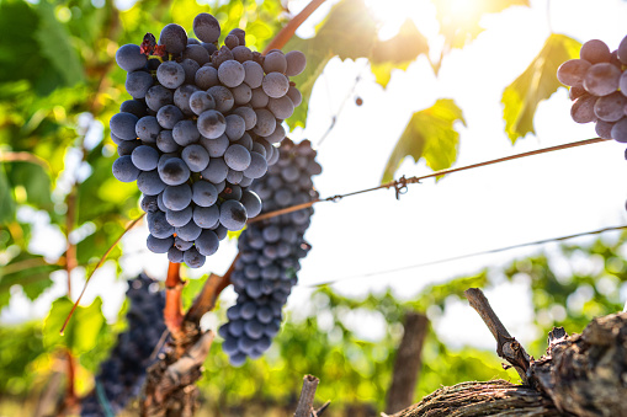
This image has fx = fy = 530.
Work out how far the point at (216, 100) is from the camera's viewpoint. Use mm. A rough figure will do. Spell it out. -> two hundred thirty-one millimetres
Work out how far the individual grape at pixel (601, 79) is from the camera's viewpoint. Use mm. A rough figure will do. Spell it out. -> two hundred thirteen millimetres
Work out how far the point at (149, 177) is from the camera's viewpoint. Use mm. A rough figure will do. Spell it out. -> two hundred thirty millimetres
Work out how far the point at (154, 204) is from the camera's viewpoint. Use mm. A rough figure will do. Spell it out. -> two hundred thirty-nine millimetres
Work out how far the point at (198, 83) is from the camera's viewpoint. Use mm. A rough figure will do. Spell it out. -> two hundred thirty-six millimetres
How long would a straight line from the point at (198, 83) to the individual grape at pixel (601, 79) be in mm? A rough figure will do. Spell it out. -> one hundred sixty-eight millimetres
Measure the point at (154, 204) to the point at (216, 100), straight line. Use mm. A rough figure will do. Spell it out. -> fifty-four millimetres
